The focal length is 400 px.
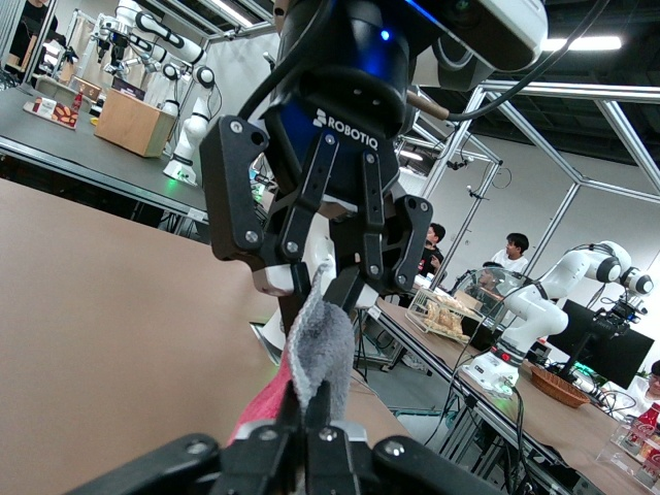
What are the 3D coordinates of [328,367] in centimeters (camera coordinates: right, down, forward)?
(-0.2, 4.7, 16.4)

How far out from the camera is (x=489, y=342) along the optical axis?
2.067 m

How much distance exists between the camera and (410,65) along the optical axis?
9.95 inches

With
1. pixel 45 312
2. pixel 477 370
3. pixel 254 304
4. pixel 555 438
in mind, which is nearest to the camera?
pixel 45 312

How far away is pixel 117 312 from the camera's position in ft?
2.675

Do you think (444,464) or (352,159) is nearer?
(444,464)

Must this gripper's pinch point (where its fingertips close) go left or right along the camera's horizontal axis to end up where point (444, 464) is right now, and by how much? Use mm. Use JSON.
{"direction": "right", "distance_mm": 39}

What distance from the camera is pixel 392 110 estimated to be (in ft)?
0.768

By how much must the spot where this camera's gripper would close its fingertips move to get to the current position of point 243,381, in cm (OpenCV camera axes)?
(-16.9, 19.7, 63.6)

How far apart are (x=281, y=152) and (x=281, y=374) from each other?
0.114 meters

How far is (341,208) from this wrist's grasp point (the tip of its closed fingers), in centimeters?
10.9

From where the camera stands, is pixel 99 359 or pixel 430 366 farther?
pixel 430 366

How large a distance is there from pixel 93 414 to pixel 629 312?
7.163 ft

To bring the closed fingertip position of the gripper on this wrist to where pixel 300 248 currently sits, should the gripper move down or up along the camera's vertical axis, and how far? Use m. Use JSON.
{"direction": "up", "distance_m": 0.064}

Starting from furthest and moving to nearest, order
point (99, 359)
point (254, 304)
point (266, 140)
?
1. point (254, 304)
2. point (99, 359)
3. point (266, 140)

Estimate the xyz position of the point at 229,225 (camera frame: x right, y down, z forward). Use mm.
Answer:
(-48, -12, 186)

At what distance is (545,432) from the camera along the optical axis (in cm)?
137.7

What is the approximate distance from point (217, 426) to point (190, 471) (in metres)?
0.600

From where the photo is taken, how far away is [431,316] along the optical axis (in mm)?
2037

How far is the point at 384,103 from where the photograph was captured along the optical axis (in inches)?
8.98

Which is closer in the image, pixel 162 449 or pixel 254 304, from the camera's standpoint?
pixel 162 449

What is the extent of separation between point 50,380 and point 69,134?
210.0cm

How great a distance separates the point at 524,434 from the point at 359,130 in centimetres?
140.4

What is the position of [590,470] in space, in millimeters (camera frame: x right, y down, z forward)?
(808, 688, 1245)

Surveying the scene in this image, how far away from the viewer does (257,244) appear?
18.9 centimetres

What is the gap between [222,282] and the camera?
1282 mm

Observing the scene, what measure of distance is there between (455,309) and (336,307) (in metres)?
2.032
